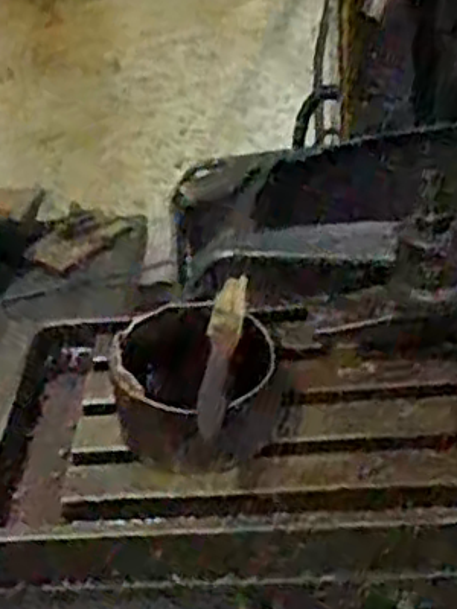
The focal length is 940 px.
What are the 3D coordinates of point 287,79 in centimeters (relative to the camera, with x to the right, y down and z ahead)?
(11.1, -42.4, 184.1)

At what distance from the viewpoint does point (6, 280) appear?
1.580 metres

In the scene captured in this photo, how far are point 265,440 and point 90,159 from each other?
4.349 feet

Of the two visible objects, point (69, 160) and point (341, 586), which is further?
point (69, 160)

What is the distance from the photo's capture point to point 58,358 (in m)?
0.747

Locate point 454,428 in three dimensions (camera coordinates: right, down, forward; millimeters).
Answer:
(141, 77, 587)

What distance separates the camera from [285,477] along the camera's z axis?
0.585m

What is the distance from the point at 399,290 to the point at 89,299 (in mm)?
1005

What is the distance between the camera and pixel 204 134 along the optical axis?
1.822 meters

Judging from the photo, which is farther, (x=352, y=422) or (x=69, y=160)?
(x=69, y=160)

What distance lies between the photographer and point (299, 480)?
22.98 inches

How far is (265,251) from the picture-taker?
77.2 centimetres

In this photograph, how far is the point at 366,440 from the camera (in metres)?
0.602

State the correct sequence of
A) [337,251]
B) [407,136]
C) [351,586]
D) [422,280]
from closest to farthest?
[351,586] < [422,280] < [337,251] < [407,136]

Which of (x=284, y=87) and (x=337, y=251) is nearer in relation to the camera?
(x=337, y=251)

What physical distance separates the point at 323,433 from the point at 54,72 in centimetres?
127.6

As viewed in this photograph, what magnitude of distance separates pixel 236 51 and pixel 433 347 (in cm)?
124.7

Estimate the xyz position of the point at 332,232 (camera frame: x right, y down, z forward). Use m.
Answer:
(0.084, -0.058, 0.775)

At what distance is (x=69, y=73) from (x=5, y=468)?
124.7 cm

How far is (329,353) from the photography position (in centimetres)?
66.4

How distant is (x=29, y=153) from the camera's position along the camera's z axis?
72.25 inches

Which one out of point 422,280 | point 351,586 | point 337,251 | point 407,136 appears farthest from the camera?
point 407,136

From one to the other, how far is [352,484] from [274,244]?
0.261 metres
